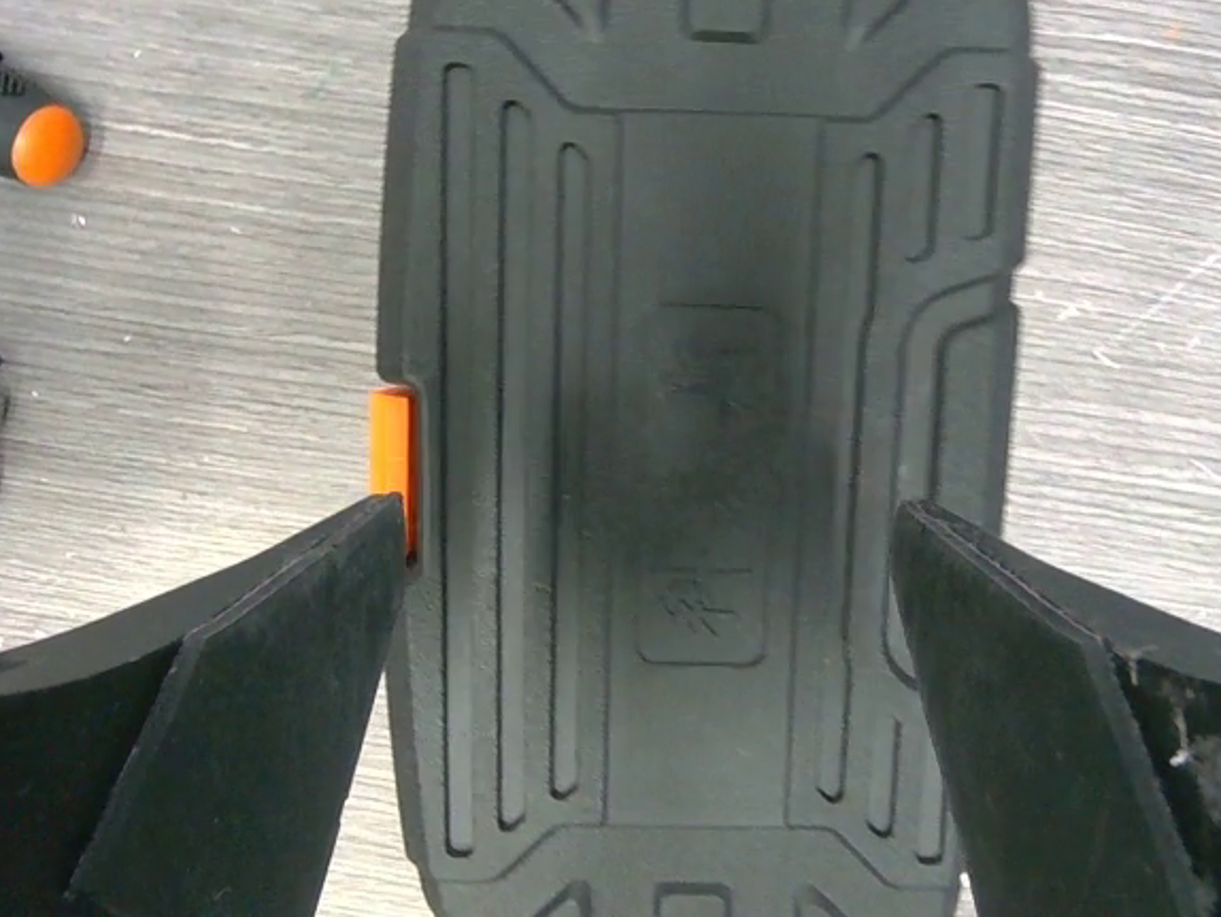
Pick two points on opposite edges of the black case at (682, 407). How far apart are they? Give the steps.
True span: about 12.7 cm
Opposite edges: (420, 403), (1009, 413)
Apparent span = sqrt((1009 - 420)^2 + (413 - 403)^2) = 589 px
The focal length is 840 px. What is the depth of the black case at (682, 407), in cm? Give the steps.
Distance from the camera = focal length * true span / apparent span = 840 * 12.7 / 589 = 18.1 cm
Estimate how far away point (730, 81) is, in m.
0.171
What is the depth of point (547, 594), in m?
0.184
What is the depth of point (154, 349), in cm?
24.3
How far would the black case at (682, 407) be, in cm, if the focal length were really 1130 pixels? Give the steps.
Distance from the camera = focal length * true span / apparent span = 1130 * 12.7 / 589 = 24.4 cm
